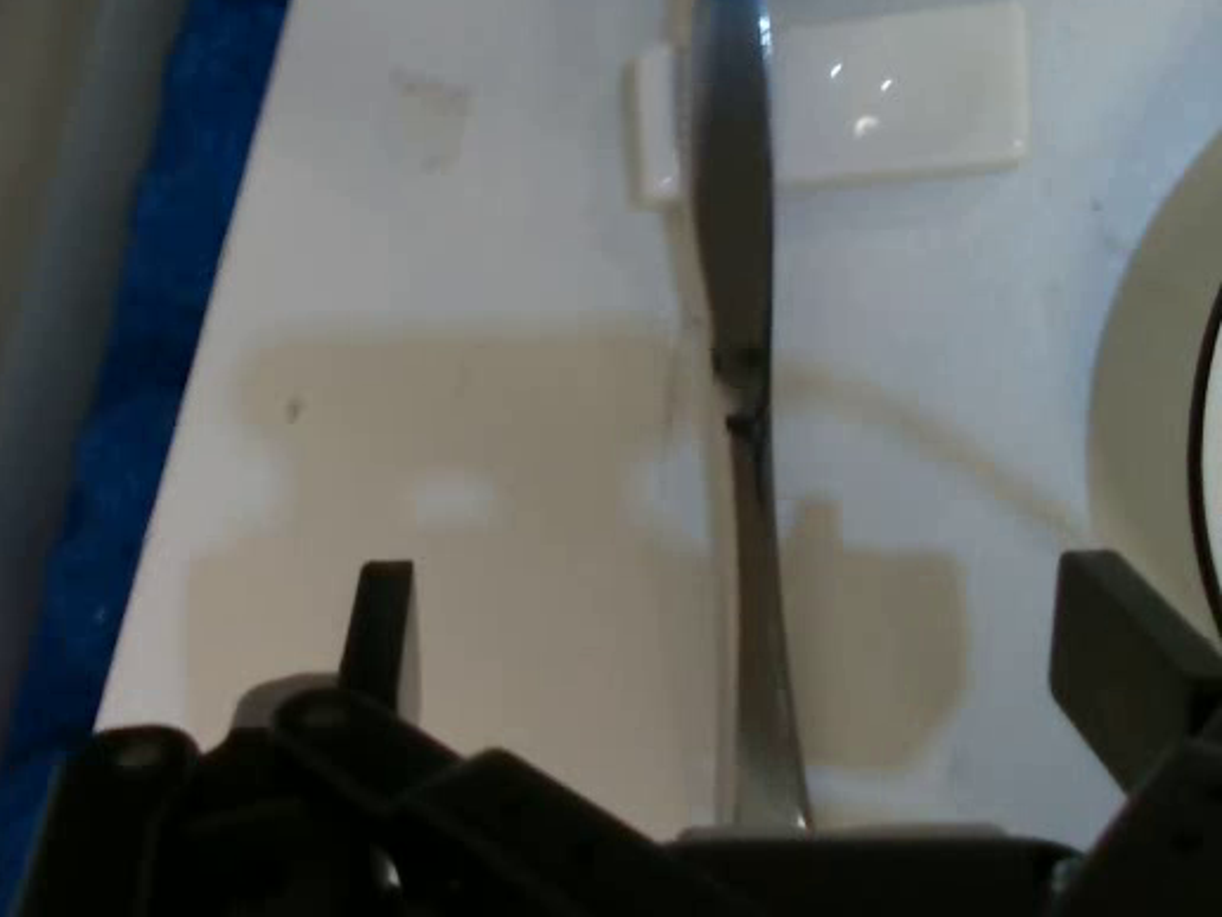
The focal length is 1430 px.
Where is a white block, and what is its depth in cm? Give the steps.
Position in the image: (891, 91)
Opposite edges: (772, 105), (1029, 83)
Apparent size = √((1029 − 772)² + (105 − 83)²) = 258 px
Actual size ≈ 4.7 cm
Depth = focal length × actual size / apparent size = 1430 × 4.7 / 258 = 26.1 cm
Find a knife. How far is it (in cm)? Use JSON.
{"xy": [737, 325], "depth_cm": 28.6}
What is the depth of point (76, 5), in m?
0.525
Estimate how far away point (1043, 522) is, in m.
0.287
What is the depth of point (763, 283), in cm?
28.1
